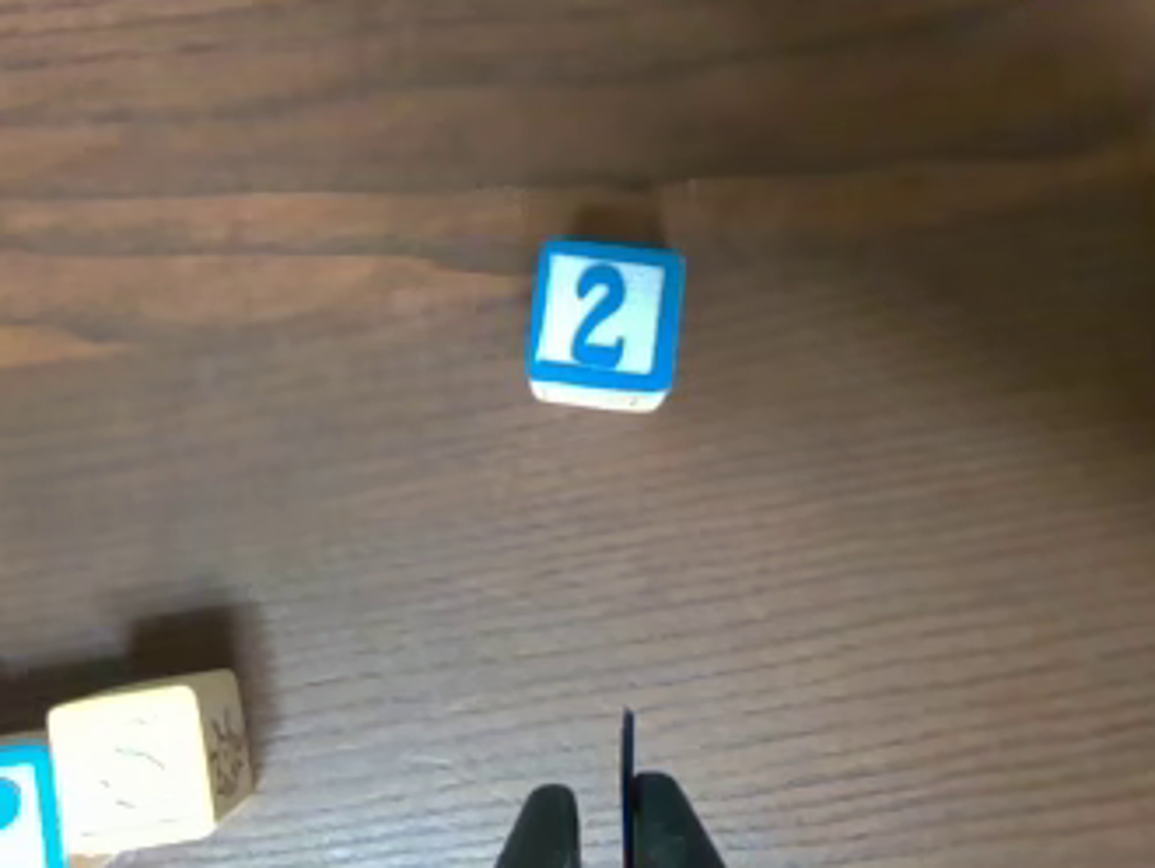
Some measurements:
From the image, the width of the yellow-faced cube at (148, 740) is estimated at 3.6 cm.
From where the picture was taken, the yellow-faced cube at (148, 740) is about 22.3 cm away.
